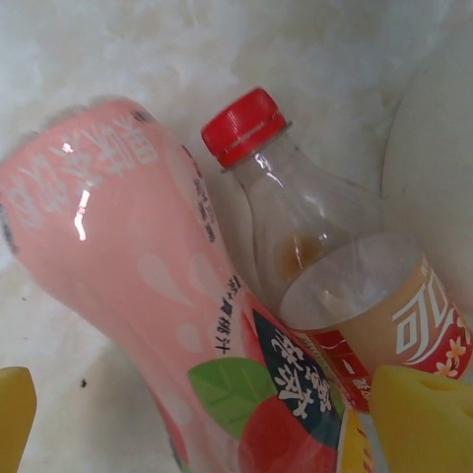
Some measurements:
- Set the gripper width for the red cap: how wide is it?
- 0.019 m
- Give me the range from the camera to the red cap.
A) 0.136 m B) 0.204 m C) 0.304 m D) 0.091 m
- A
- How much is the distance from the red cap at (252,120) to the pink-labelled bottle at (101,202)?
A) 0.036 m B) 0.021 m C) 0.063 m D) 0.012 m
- C
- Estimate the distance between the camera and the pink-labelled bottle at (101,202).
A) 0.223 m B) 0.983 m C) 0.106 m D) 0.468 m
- C
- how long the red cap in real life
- 0.028 m
